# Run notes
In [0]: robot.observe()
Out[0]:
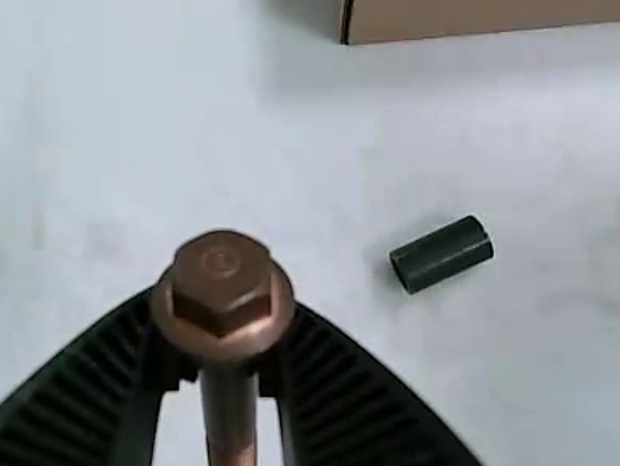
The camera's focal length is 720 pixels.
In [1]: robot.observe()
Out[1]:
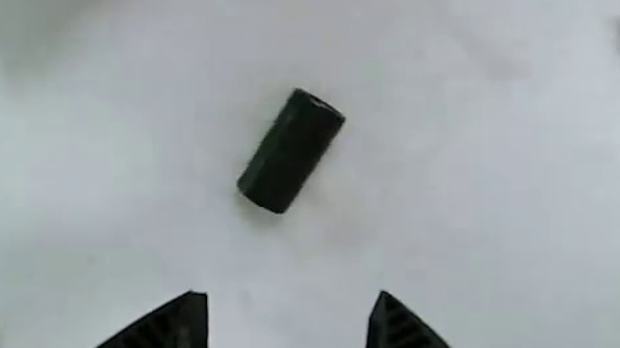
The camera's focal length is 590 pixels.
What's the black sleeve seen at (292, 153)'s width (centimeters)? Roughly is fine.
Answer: 2 cm.
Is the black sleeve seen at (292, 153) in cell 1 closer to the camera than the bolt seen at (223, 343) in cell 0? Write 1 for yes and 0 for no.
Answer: 0
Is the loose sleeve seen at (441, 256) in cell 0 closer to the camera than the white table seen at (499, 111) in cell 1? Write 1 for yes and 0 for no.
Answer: 0
